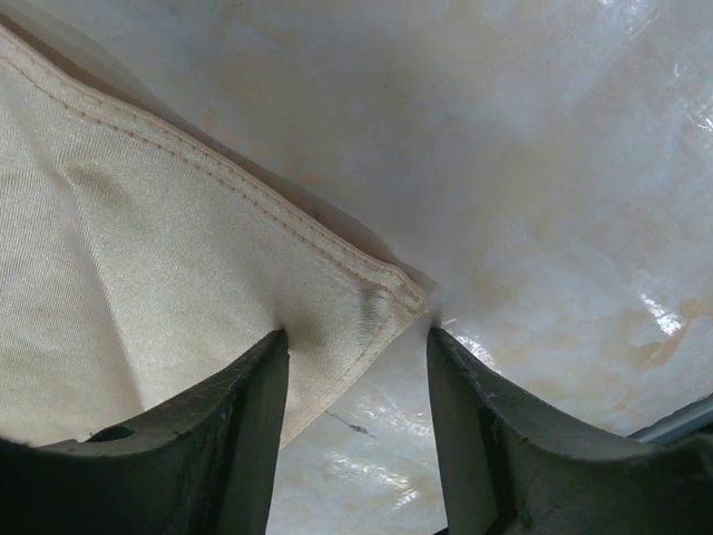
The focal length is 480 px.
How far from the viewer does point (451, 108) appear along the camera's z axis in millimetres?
105

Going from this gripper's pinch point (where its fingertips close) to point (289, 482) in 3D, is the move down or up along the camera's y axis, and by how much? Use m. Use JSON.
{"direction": "down", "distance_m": 0.070}

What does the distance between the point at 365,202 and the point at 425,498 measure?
154mm

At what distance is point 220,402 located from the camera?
0.287ft

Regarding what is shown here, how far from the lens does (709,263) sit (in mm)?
129

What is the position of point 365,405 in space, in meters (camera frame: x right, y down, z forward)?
(0.003, 0.049, 0.170)

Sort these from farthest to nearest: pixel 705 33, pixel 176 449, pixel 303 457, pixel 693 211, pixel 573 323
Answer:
pixel 303 457 → pixel 573 323 → pixel 693 211 → pixel 705 33 → pixel 176 449

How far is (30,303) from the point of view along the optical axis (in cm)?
14.4

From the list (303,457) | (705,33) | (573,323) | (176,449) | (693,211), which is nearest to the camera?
(176,449)

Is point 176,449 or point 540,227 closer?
point 176,449

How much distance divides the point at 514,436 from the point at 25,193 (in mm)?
125

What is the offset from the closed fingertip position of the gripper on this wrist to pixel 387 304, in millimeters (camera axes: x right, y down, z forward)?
(8, -11, -11)

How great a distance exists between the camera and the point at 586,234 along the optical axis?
0.124 metres

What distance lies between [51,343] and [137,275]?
0.046 metres

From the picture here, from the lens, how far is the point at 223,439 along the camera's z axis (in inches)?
3.08

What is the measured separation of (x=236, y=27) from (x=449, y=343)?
0.291 feet

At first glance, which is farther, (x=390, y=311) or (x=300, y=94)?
(x=390, y=311)

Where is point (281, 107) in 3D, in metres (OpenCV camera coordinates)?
(-0.016, -0.035, 0.106)

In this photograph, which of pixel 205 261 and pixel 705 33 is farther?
pixel 205 261

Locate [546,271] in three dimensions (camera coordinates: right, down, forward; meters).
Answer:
(0.053, 0.001, 0.132)

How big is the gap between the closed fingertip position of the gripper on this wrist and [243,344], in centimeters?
3.6

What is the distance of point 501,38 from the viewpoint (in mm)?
96

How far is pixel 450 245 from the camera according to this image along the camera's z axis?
0.417 ft

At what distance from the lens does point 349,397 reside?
16.8 centimetres

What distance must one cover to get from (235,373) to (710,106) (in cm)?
11.9

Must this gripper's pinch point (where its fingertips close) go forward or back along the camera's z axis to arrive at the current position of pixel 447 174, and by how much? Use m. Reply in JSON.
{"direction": "back", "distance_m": 0.034}

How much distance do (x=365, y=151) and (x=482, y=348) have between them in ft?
0.249
